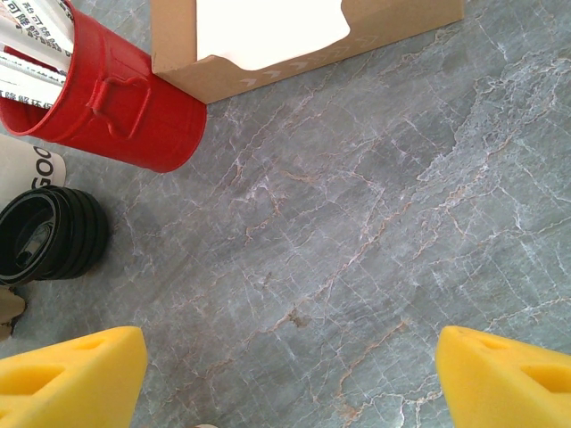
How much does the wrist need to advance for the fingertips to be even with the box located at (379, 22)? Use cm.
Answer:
about 16.7 cm
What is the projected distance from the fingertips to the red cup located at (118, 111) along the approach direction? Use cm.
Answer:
about 16.9 cm
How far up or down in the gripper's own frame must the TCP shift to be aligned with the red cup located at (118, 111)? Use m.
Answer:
0.031 m up
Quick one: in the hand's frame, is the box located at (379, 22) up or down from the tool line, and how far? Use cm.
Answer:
8.3 cm up
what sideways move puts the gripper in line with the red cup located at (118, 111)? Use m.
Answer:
0.115 m left
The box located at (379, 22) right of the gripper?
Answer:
yes
